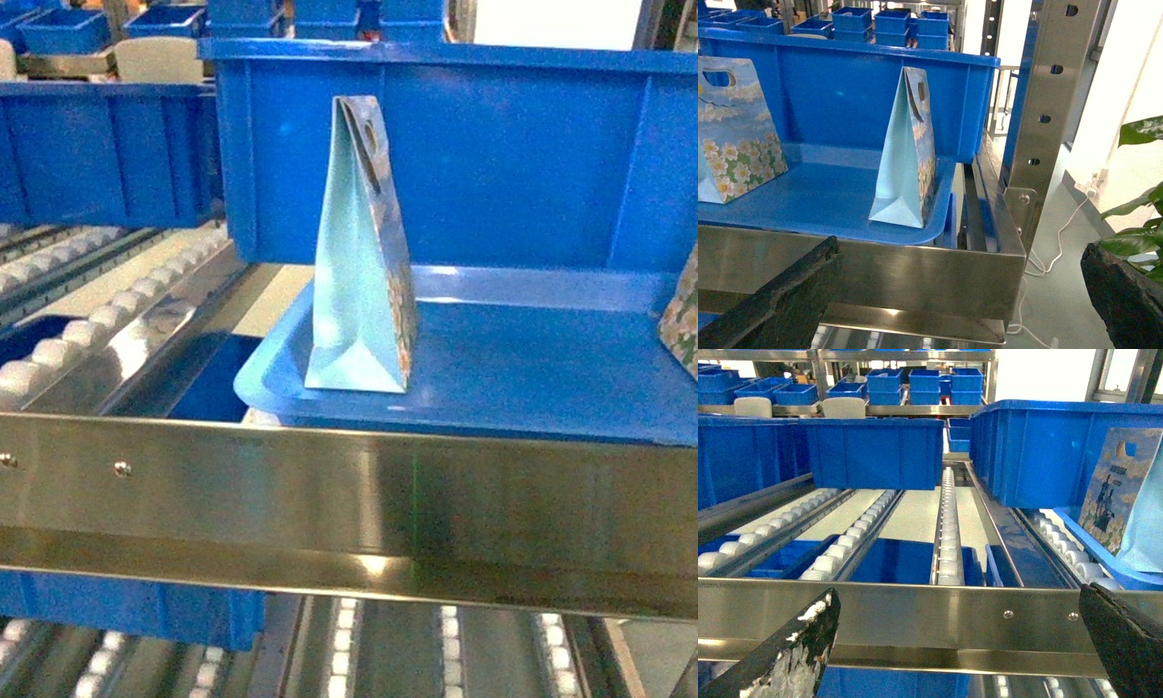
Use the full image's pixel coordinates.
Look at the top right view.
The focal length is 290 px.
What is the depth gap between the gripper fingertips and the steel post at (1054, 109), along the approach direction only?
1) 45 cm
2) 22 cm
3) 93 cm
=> 2
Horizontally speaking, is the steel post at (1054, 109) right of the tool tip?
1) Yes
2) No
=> 1
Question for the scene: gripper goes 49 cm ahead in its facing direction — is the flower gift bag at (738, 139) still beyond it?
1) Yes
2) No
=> 2
